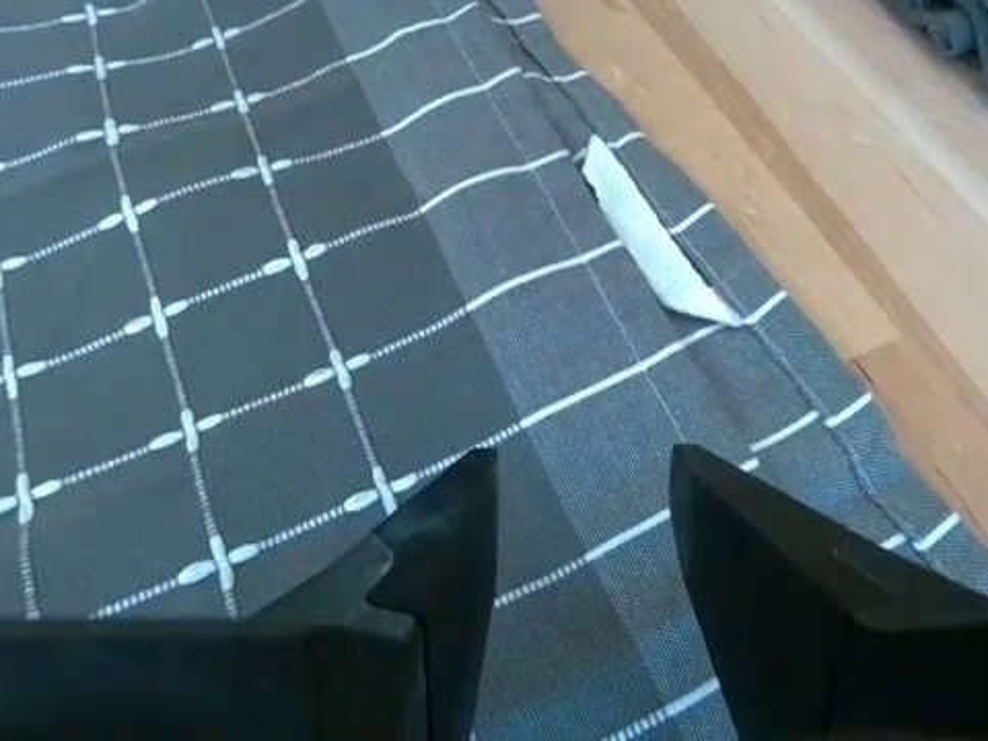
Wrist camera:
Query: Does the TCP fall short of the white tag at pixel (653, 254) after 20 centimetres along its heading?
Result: no
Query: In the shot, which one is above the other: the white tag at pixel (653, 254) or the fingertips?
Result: the white tag at pixel (653, 254)
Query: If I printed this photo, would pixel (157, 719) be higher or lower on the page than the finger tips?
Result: lower
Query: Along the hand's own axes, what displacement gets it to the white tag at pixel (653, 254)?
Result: right 2.1 centimetres / up 2.5 centimetres / forward 7.1 centimetres
